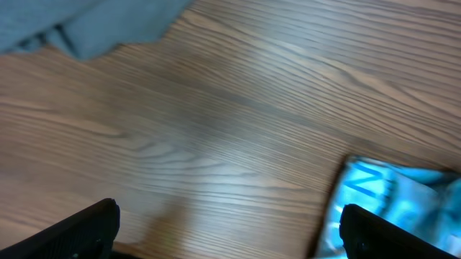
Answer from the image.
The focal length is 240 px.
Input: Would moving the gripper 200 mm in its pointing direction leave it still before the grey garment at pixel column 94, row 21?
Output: No.
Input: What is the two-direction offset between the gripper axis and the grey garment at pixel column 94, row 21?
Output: You'd move 115 mm left and 69 mm up.
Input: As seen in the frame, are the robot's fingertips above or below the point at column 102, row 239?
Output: The robot's fingertips appear above the point at column 102, row 239 in the frame.
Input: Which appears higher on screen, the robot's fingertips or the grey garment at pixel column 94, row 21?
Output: In the image, the grey garment at pixel column 94, row 21 appears higher than the robot's fingertips.
